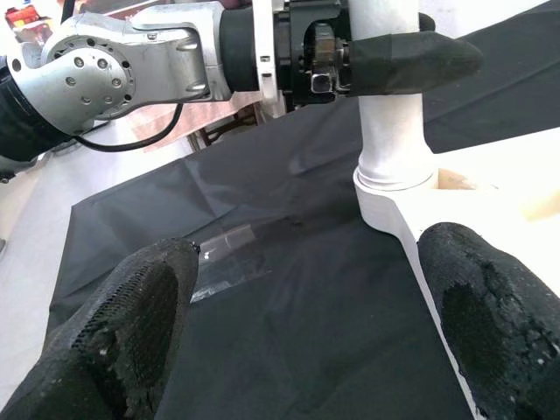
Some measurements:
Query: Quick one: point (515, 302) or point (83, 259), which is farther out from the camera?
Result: point (83, 259)
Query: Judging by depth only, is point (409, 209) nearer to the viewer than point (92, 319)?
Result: no
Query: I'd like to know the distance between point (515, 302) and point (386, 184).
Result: about 21.5 cm
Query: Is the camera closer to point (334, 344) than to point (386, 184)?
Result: yes
